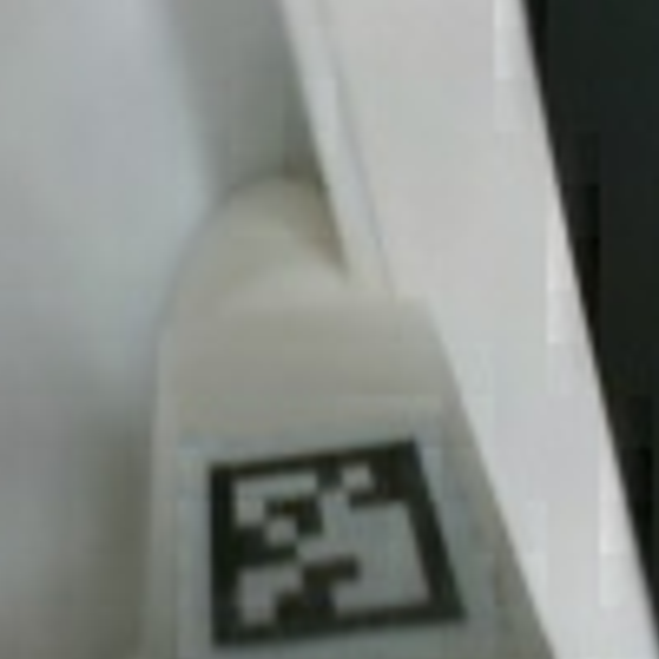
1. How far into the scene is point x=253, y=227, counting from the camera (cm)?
13.8 cm.
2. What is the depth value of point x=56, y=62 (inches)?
5.5 in.
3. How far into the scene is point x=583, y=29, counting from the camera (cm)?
Its depth is about 15.0 cm.
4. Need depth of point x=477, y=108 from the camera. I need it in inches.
It's roughly 4.8 in from the lens.
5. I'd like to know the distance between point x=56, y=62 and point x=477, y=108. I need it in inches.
My estimate is 2.3 in.
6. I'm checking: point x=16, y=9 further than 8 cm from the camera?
yes
